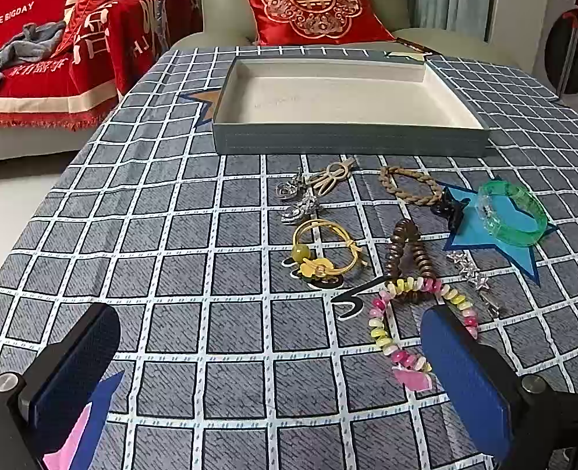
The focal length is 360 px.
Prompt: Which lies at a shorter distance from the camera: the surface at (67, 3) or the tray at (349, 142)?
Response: The closer one is the tray at (349, 142).

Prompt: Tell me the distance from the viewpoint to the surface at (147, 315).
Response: 0.222 metres from the camera.

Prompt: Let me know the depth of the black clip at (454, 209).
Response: Its depth is about 0.280 metres.

